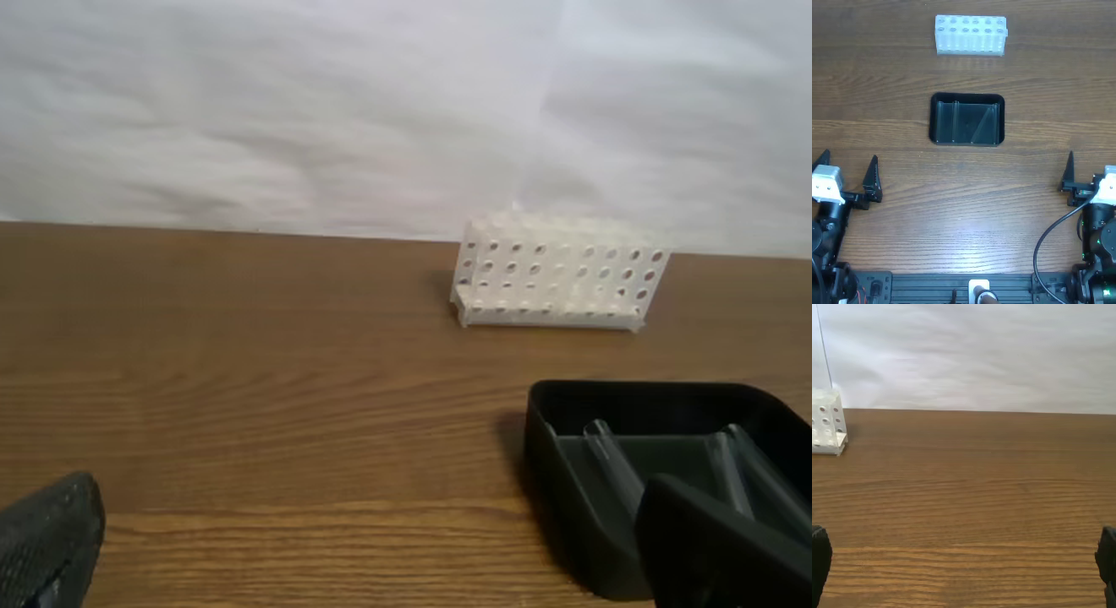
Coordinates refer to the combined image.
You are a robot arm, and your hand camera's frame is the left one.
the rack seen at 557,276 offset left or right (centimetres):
right: 15.9
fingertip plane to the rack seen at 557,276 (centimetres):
38.2
